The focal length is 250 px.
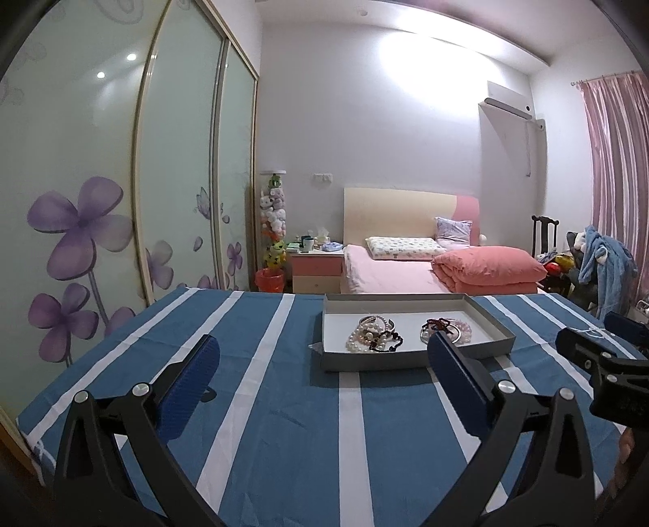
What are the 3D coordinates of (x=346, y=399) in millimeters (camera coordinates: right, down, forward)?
(27, 166, 272)

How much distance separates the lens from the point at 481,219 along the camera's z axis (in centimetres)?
234.2

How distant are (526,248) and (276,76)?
3.529 metres

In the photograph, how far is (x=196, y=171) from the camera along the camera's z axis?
126.9cm

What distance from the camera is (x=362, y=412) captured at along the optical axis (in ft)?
0.823

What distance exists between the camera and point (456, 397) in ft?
0.247

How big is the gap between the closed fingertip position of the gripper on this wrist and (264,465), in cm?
17.3

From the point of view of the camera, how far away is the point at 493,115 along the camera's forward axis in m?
2.036

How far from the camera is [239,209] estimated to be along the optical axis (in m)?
2.020

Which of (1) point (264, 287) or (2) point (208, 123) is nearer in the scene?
(2) point (208, 123)

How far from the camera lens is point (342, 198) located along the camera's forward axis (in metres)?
2.343

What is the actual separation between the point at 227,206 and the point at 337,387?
5.651 feet

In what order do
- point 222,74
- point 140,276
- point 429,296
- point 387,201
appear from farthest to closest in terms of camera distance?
point 387,201 → point 222,74 → point 140,276 → point 429,296

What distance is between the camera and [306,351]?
372mm

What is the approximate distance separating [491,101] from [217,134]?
2.798 meters

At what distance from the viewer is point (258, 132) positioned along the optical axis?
2.181 metres

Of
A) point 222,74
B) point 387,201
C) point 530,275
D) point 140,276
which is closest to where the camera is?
point 140,276

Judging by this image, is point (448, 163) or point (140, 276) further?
point (448, 163)

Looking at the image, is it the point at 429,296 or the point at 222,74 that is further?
the point at 222,74

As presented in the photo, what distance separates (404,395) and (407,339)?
0.135 m

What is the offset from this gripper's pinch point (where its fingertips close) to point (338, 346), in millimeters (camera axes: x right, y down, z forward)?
(23, 98, 255)

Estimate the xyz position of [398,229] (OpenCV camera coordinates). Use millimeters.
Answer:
(725, -327, 2328)

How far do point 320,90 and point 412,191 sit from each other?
1376 mm

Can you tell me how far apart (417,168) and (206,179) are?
75.87 inches

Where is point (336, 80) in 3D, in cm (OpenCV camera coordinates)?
(13.3, -185.5, 203.4)

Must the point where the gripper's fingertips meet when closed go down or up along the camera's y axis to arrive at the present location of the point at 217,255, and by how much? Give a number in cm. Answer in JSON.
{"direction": "up", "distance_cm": 9.2}

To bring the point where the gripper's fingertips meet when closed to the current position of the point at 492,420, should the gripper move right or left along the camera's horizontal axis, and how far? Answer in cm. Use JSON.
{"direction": "right", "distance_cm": 5.3}
